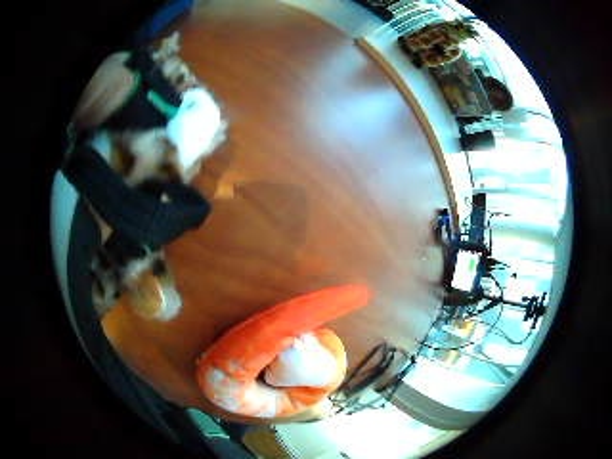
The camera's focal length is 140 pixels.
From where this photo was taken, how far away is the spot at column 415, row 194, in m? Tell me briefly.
The distance between the lens and the spot at column 415, row 194 is 0.165 m.
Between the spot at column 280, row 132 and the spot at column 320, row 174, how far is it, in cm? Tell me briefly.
Straight-line distance, the spot at column 320, row 174 to the spot at column 280, row 132: 3.9 cm.
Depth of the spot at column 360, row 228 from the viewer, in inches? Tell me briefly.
From the viewpoint of this photo, the spot at column 360, row 228 is 4.6 in away.
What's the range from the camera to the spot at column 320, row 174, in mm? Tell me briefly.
The spot at column 320, row 174 has a depth from the camera of 98 mm.
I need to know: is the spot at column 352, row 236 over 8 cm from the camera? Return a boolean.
true
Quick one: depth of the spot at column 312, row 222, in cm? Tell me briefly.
In camera coordinates, the spot at column 312, row 222 has a depth of 9.7 cm.
